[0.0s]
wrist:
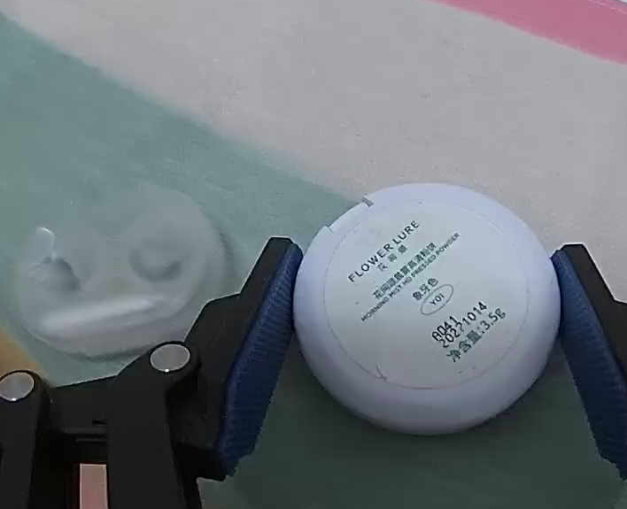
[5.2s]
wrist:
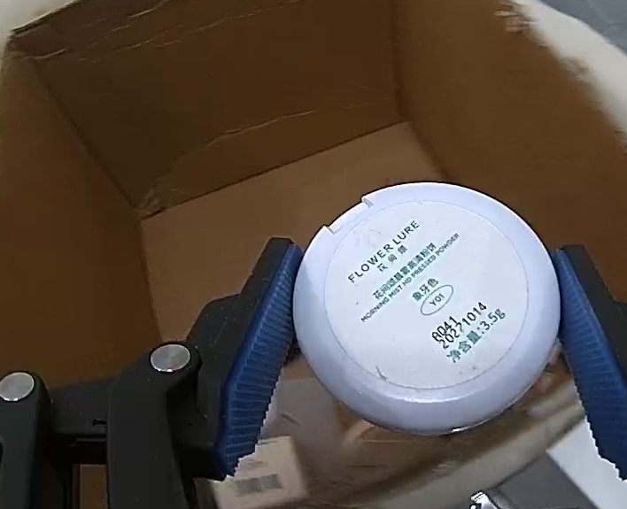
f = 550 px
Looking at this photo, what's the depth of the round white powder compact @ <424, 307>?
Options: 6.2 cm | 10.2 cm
10.2 cm
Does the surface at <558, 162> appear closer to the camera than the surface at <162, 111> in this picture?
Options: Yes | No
Yes
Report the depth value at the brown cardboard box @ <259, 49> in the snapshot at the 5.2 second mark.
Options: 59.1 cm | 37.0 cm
37.0 cm
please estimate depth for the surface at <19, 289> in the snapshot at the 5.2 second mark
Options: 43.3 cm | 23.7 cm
23.7 cm
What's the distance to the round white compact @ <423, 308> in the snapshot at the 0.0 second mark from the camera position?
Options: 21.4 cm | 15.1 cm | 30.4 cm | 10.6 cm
10.6 cm
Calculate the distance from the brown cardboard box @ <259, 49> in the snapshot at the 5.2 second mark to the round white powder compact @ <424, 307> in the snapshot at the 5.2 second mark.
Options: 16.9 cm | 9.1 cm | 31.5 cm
31.5 cm
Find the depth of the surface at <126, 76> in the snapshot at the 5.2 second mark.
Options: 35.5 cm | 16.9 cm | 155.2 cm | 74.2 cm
35.5 cm
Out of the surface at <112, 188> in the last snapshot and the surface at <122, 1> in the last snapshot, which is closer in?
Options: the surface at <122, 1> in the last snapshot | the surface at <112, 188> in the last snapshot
the surface at <122, 1> in the last snapshot
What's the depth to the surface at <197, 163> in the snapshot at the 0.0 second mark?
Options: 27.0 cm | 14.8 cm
14.8 cm
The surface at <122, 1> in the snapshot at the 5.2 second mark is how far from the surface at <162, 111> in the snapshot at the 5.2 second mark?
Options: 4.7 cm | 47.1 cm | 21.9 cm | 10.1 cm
10.1 cm
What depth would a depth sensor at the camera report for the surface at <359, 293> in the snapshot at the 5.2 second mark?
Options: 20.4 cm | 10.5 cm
10.5 cm
